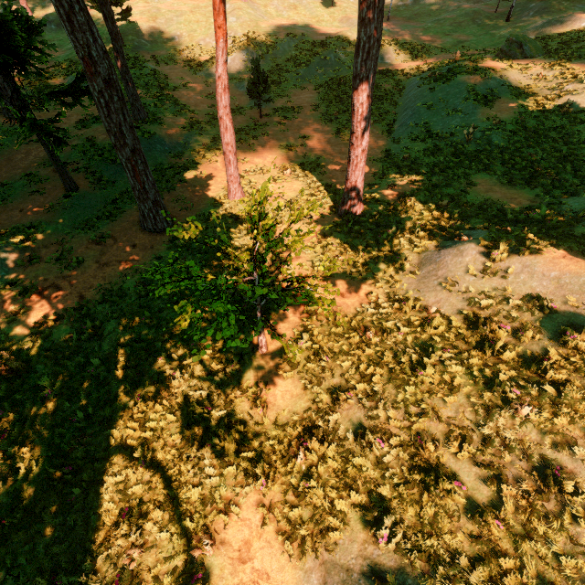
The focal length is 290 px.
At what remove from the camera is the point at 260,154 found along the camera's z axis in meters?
18.3

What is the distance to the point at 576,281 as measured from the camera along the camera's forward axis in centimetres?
791

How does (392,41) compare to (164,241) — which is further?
(392,41)

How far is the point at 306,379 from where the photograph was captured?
324 inches

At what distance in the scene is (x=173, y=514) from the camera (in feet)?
21.2

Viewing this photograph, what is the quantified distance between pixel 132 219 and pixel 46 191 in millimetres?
4983

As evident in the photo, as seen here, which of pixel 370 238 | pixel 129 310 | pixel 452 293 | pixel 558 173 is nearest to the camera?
pixel 452 293

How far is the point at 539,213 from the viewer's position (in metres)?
10.7

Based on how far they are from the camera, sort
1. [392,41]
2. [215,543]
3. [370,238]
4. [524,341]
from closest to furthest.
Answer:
[215,543], [524,341], [370,238], [392,41]

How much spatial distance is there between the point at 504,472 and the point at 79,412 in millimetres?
9875

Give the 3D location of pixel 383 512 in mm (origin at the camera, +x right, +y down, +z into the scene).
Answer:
(1823, 4407, 5863)

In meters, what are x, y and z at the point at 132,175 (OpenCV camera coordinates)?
(-6.24, -4.56, 11.45)

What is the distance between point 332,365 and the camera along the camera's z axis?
8266mm

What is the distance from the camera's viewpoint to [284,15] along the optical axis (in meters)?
35.4

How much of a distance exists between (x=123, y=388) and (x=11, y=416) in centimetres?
283

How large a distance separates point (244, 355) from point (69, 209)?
37.3 ft

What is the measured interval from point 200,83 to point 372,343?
27.4m

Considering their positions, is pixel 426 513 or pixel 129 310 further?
pixel 129 310

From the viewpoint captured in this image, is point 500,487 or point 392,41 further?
point 392,41

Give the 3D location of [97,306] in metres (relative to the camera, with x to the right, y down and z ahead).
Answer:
(-6.94, 0.50, 10.40)

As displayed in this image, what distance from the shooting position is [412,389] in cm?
693

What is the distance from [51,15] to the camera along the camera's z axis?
3203 centimetres

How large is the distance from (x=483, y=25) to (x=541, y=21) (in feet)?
18.4
